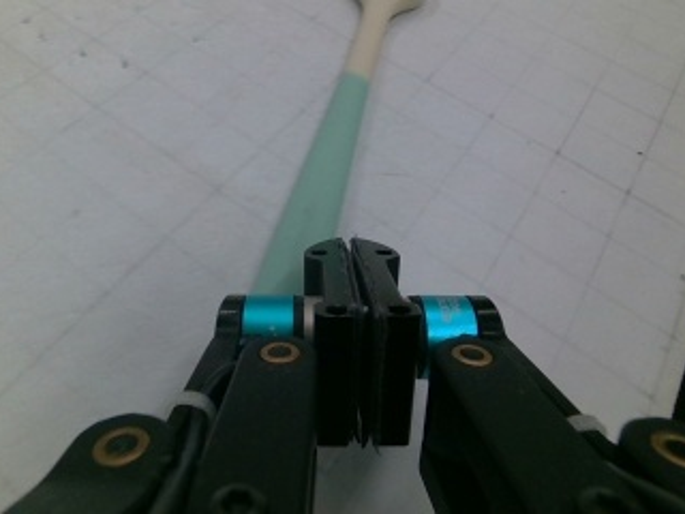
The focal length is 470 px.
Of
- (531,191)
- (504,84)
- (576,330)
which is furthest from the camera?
(504,84)

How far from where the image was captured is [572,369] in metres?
0.119

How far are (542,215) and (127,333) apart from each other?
118 mm

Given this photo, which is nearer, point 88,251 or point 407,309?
point 407,309

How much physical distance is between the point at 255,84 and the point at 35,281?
0.087m

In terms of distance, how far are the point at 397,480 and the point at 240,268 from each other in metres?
0.060

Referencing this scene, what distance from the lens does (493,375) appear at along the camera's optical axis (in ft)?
0.215

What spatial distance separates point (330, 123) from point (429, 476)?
103 mm

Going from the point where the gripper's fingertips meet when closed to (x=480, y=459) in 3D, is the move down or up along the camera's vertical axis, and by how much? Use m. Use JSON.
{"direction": "down", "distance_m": 0.016}

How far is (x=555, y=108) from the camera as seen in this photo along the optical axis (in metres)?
0.164

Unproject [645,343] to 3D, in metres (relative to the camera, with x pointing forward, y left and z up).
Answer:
(0.126, -0.077, -0.022)

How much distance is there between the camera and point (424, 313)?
3.14 inches

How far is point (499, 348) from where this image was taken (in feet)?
0.236

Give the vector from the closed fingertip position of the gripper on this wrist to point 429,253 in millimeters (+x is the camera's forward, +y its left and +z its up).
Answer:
(14, -23, 8)

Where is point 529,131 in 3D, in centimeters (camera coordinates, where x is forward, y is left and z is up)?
(15.7, -6.1, 4.1)

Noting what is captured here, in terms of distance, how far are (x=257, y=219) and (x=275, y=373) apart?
2.64 inches

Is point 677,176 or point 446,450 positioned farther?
point 677,176

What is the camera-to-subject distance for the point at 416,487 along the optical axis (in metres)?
0.099

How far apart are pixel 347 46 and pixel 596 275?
108mm

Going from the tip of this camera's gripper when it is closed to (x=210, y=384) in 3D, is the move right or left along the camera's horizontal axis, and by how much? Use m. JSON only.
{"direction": "left", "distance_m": 0.019}

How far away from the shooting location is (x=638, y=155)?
0.522ft

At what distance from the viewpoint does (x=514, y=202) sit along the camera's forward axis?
14.1cm

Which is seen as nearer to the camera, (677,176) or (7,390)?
(7,390)

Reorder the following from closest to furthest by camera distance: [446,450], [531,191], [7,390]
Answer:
[446,450] < [7,390] < [531,191]

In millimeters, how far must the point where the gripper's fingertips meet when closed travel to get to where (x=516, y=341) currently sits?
46

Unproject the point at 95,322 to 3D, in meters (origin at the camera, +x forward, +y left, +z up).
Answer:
(0.103, 0.058, -0.015)

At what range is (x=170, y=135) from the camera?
13.2 centimetres
